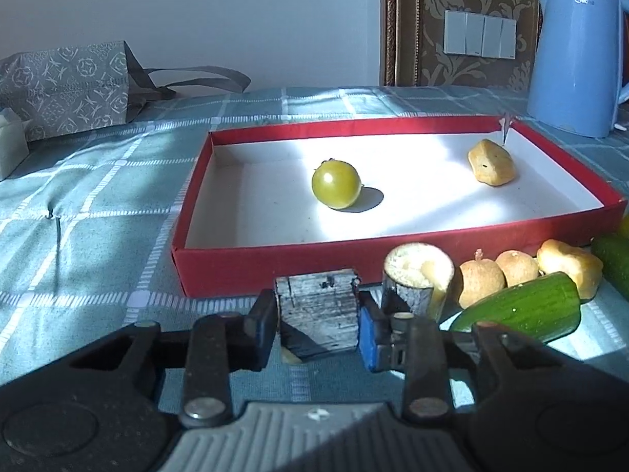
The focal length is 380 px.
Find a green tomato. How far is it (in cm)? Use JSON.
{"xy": [336, 184], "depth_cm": 26.2}
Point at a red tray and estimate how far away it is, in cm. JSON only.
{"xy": [278, 259], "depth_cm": 19.0}
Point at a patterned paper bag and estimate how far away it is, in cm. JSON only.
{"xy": [57, 95], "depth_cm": 43.5}
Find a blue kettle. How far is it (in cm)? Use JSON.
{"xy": [581, 53], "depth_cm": 41.9}
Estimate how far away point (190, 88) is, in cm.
58.2
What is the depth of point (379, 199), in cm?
29.2
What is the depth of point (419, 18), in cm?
65.3
